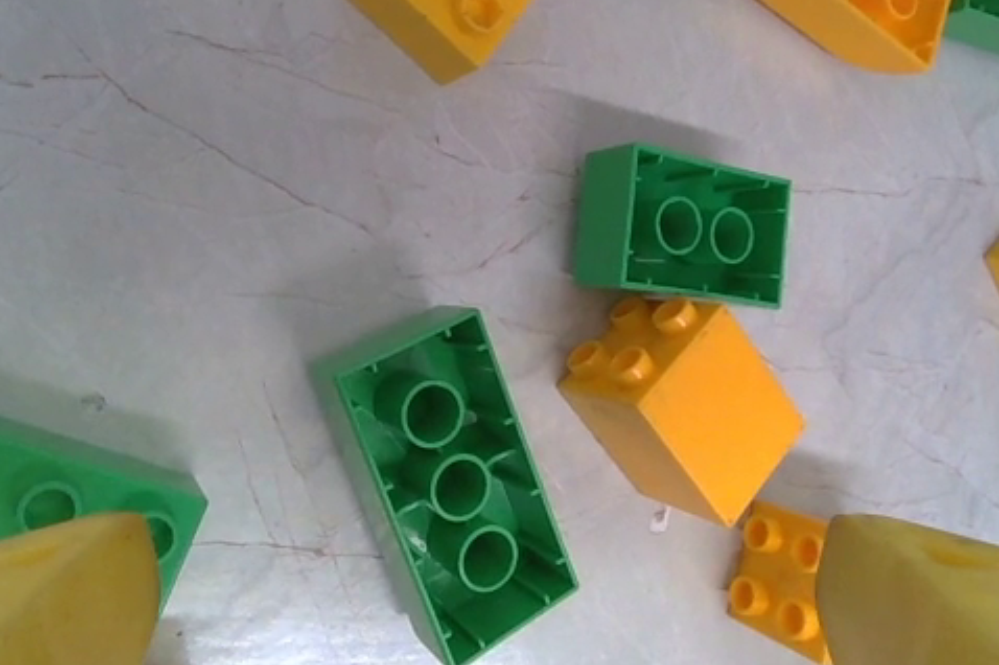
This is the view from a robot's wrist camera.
**Want the yellow brick at (682,415) farther from the image centre? Push it from which side, left or right?**
left

**Sweeping sideways from the photo's centre, which direction gets you to the yellow brick at (682,415) before you hit the edge, right or left?**
right

